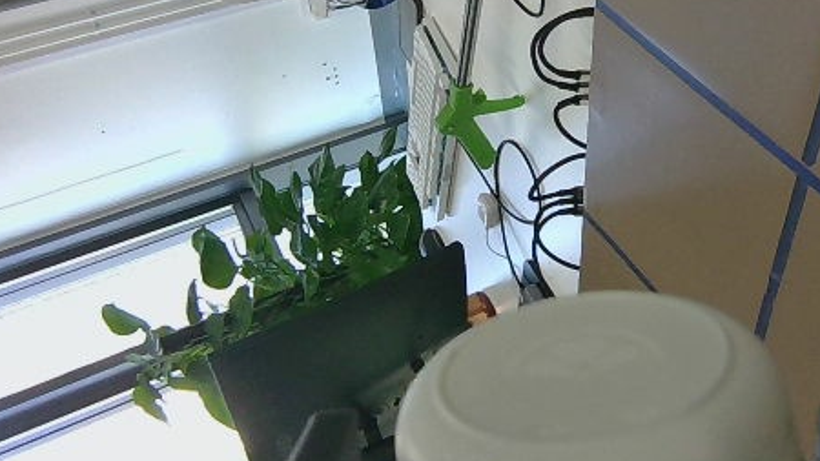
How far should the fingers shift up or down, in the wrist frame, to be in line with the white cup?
1.5 centimetres up

